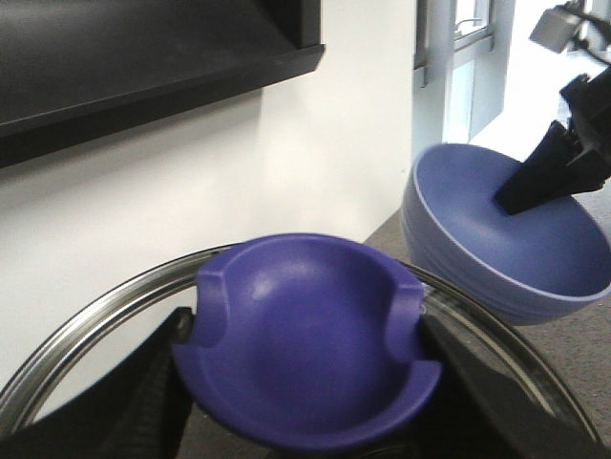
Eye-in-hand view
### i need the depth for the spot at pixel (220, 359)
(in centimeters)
10.3 cm

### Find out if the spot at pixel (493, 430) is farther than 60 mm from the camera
Yes

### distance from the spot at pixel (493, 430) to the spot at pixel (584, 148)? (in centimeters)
31.3 cm

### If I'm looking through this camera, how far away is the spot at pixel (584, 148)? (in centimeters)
33.6 cm

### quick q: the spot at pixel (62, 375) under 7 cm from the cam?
No

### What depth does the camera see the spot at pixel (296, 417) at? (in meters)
0.098 m

